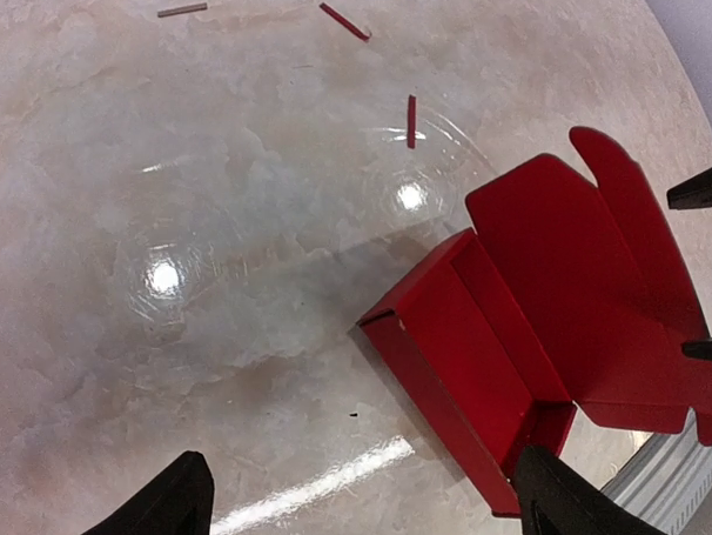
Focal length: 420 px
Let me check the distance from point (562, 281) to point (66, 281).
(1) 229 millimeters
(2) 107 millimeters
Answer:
1
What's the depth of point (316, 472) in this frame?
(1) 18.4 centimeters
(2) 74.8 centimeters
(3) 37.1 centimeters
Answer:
1
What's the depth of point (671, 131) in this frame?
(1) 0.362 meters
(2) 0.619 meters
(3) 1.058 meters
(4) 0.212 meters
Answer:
1
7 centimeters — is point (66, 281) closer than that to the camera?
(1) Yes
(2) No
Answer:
2
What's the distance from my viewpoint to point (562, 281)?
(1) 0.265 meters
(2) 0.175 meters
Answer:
2
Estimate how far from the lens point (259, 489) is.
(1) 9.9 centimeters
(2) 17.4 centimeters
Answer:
2
